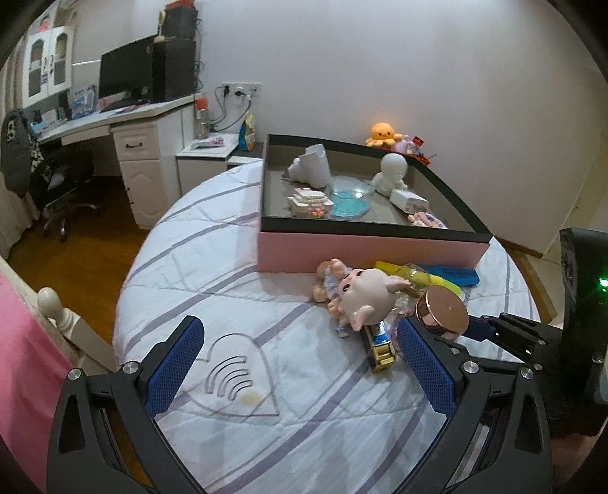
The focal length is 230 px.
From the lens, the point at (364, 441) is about 11 cm away.
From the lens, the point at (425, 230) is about 20 cm away.
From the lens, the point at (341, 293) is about 16 cm away.
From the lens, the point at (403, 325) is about 10 cm away.
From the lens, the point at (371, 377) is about 14 cm away.
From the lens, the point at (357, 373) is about 15 cm away.
